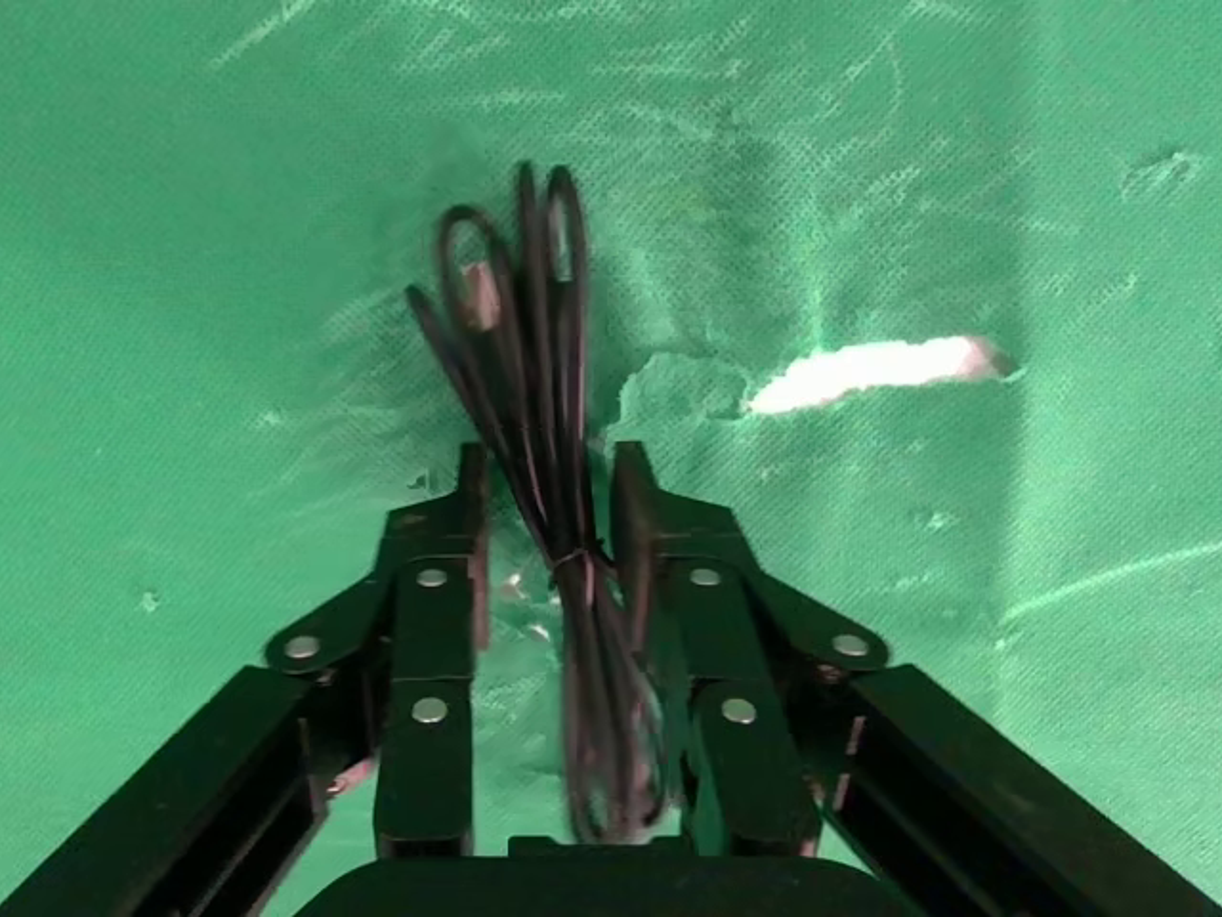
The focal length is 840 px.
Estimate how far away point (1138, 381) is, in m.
0.172
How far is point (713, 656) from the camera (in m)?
0.094
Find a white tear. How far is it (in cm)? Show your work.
Location: (875, 373)
Edges: (760, 389), (999, 351)
Apparent size = √((999 − 760)² + (389 − 351)²) = 242 px
Real size ≈ 5.0 cm
Depth = focal length × real size / apparent size = 840 × 5.0 / 242 = 17.4 cm
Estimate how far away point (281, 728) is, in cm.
8.7
